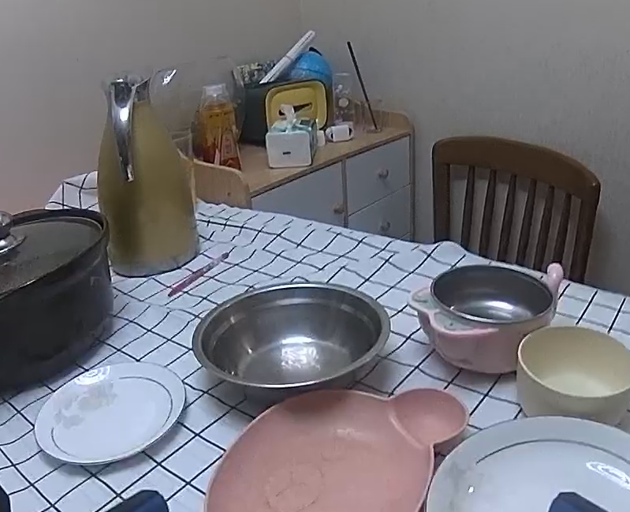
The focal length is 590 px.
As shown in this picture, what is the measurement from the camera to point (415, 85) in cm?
143.8

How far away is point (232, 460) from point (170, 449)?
0.277 feet

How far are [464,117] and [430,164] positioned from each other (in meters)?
0.16

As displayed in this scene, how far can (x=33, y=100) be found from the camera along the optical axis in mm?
1027

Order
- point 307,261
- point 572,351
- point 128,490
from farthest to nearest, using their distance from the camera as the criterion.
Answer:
point 307,261 > point 572,351 > point 128,490

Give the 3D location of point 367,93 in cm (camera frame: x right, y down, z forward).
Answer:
(13.0, -43.3, 151.8)

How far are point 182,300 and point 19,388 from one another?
9.50 inches

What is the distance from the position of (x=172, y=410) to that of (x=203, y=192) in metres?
0.63

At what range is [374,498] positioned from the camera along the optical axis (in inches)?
16.46

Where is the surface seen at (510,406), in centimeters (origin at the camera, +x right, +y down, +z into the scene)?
(17.9, 13.5, 50.7)

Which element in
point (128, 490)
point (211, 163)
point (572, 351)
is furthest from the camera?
point (211, 163)

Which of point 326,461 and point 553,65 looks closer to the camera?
point 326,461

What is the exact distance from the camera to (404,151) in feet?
4.83

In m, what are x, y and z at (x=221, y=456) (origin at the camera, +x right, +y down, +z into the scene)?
(-0.082, 0.168, 0.479)

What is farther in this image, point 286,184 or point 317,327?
point 286,184

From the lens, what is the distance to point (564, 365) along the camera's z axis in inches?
20.24

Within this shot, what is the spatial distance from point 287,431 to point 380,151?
3.272 ft

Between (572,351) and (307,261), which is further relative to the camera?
(307,261)

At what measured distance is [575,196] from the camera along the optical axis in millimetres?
1167

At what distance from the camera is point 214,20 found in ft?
4.37

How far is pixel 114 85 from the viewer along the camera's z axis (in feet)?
2.43

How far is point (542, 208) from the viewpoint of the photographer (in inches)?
50.90

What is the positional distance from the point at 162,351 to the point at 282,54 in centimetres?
110.2
